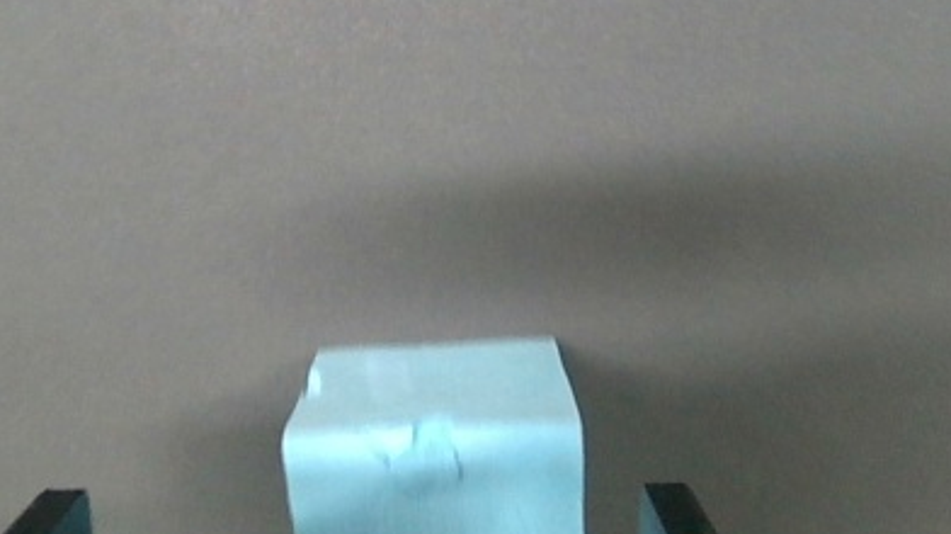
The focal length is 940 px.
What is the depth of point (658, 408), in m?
0.243
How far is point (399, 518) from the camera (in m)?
0.182
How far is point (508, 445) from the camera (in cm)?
18.1
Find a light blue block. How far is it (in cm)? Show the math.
Position in the image: (430, 455)
Edge pixels: (296, 531), (580, 516)
Size in the image = √((580 - 296)² + (531 - 516)²) = 284 px
Physical size ≈ 5.5 cm
Distance from the camera = focal length × physical size / size in the image = 940 × 5.5 / 284 = 18.2 cm
